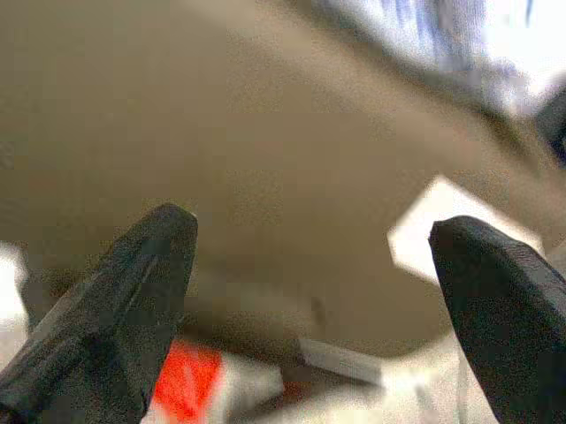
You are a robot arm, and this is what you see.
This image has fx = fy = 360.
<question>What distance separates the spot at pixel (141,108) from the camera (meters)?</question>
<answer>I'd estimate 0.181 m.</answer>
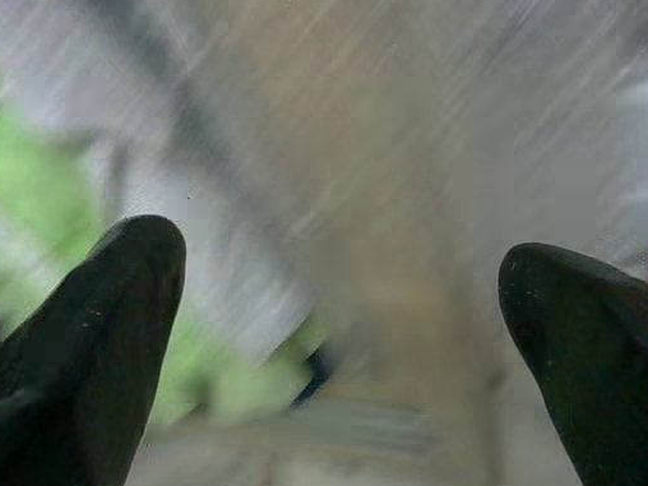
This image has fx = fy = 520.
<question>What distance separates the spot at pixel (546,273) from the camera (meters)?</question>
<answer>I'd estimate 0.088 m.</answer>
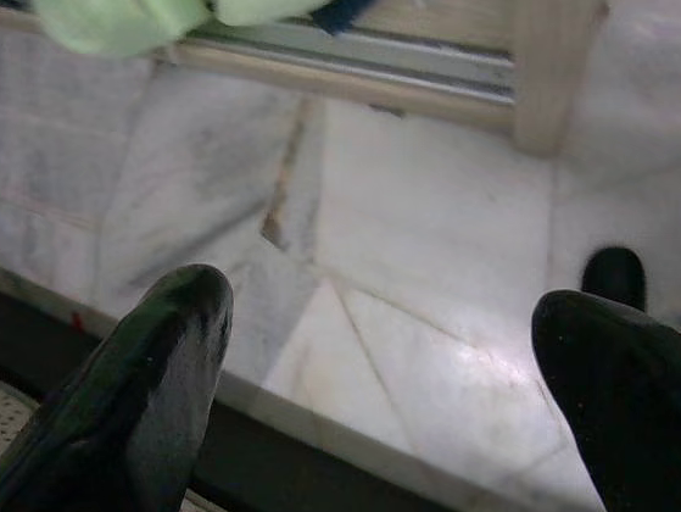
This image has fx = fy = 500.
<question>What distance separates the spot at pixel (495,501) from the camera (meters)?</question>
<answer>I'd estimate 0.632 m.</answer>
